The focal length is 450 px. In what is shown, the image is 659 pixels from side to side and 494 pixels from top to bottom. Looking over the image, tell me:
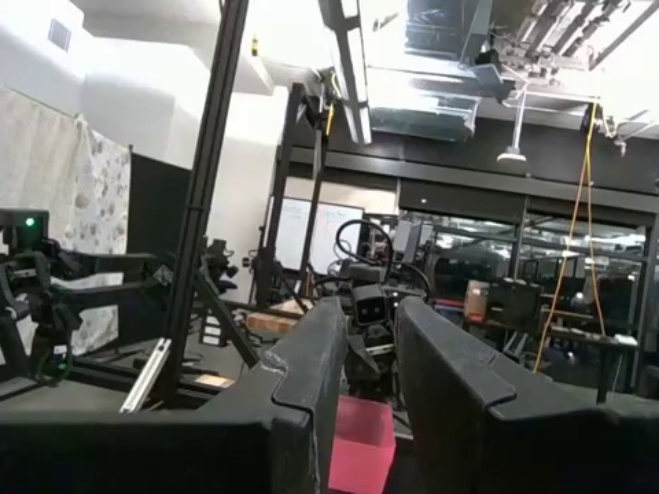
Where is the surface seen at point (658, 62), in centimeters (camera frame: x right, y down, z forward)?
(255.3, -143.2, 340.7)

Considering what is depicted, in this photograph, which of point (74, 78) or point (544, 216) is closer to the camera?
point (74, 78)

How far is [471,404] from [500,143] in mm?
4901

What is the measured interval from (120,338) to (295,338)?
3.636 metres

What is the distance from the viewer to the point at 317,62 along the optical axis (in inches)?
157.84

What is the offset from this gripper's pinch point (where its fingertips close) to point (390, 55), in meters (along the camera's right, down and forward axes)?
(0.494, -1.599, 3.569)

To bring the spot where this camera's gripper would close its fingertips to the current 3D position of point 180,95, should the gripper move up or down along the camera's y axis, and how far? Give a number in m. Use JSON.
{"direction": "up", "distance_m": 1.306}

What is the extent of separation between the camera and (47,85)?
136.36 inches

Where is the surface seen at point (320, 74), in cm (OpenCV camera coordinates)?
(-8.1, -160.0, 415.1)

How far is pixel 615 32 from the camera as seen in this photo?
3.217 m

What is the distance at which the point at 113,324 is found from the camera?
3.274m

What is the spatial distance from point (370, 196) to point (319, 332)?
4.684 m

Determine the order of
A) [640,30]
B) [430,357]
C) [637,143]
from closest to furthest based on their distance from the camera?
[430,357], [640,30], [637,143]

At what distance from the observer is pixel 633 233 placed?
4.168 metres

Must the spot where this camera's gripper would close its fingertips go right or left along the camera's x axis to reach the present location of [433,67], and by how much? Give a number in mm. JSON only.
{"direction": "right", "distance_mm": 857}

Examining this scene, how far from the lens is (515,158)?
4474 mm

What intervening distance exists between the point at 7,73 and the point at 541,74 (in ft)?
13.582

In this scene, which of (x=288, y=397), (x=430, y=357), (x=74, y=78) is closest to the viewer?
(x=288, y=397)

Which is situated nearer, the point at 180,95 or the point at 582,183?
the point at 180,95

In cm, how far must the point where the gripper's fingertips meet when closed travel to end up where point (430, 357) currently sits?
2.9

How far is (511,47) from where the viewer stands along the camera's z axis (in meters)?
3.565

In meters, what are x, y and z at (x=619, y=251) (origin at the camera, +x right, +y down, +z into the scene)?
(2.746, 0.046, 4.162)

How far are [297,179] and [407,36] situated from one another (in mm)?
1534

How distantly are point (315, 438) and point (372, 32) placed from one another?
3809 millimetres

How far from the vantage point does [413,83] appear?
3.916 meters

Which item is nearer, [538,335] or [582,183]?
[538,335]

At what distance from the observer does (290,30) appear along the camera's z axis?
3.655 metres
